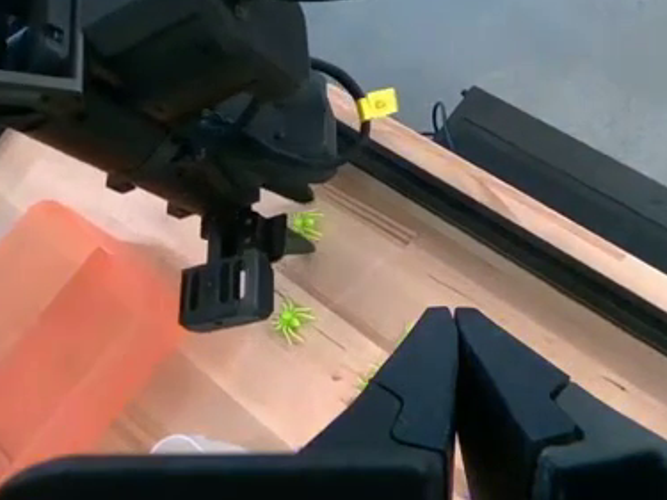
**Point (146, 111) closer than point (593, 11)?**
yes

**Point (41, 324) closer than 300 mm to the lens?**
no

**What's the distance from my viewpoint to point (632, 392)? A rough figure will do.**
330 mm

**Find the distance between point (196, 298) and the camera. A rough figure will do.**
334 mm

